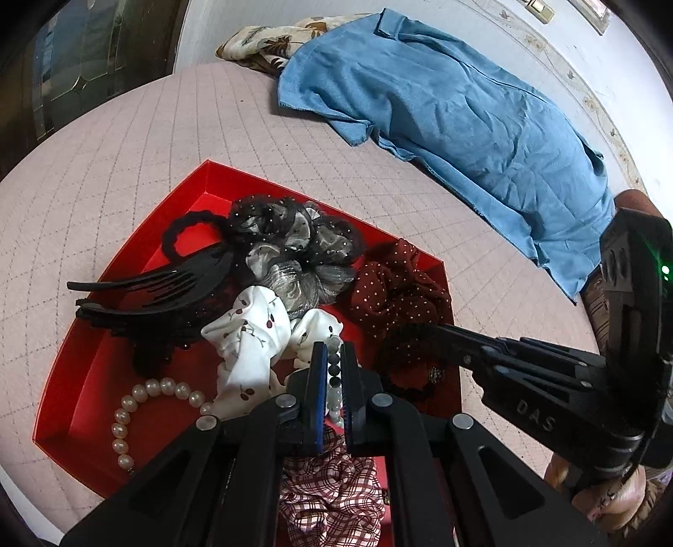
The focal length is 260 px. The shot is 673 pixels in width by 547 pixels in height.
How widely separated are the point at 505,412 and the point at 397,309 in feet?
0.383

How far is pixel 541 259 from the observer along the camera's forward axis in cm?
49.3

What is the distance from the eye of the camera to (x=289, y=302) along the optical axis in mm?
150

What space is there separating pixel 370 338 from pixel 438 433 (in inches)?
4.94

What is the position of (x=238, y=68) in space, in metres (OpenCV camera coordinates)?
(-0.231, -0.514, 0.432)

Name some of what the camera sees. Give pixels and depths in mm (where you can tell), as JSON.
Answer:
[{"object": "pale bead bracelet", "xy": [334, 370]}, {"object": "red tray", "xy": [139, 248], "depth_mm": 131}, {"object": "blue cloth", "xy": [454, 105], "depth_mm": 396}]

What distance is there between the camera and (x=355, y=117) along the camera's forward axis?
427 mm

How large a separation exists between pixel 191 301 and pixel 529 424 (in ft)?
0.529

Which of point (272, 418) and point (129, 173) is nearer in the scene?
point (272, 418)

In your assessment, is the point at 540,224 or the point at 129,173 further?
the point at 540,224

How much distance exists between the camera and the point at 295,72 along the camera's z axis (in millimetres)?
379

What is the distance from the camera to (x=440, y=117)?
0.397 meters

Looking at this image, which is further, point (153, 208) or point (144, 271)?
point (153, 208)

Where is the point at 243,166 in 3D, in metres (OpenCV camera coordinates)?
(-0.101, -0.128, 0.254)

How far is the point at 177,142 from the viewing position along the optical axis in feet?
0.783

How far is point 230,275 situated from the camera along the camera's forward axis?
5.58 inches

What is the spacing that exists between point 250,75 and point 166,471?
0.656 m

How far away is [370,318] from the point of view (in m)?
0.177
